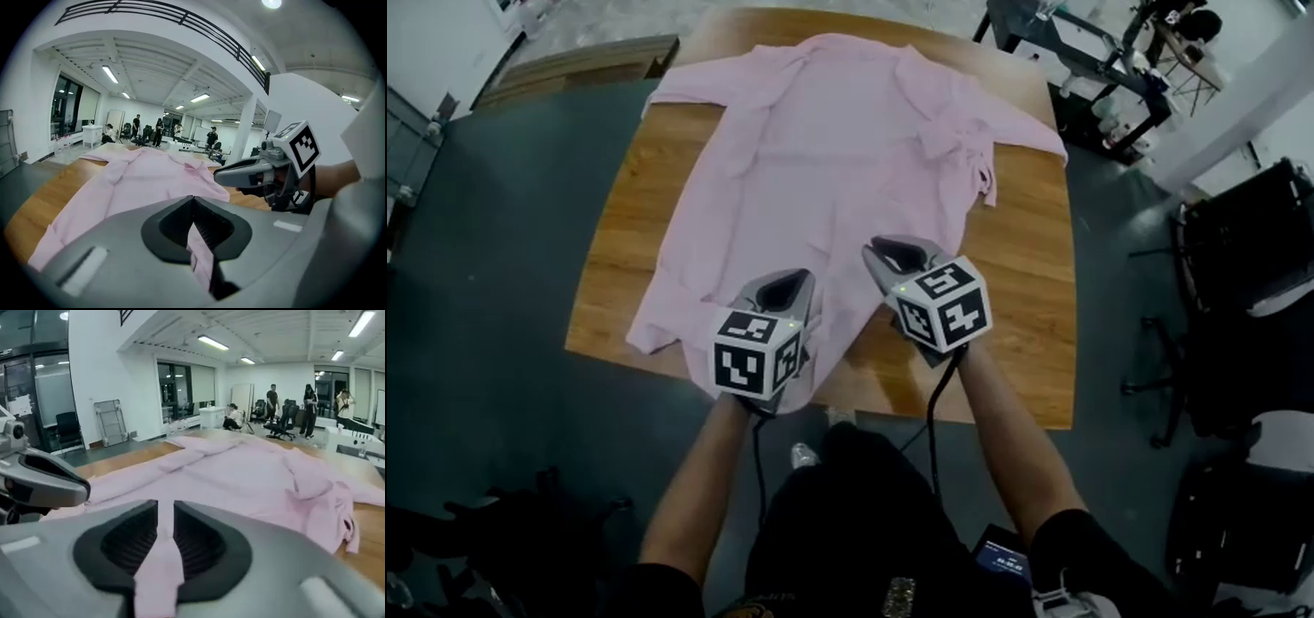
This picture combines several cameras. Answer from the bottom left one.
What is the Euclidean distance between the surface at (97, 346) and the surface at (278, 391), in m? around 6.685 m
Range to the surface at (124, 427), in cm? around 298.5 cm
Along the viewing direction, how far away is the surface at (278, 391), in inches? around 192.7 in
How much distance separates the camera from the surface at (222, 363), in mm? around 5325 mm
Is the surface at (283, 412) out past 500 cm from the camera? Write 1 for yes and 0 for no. 0
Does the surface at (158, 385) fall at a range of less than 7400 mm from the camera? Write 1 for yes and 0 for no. 1
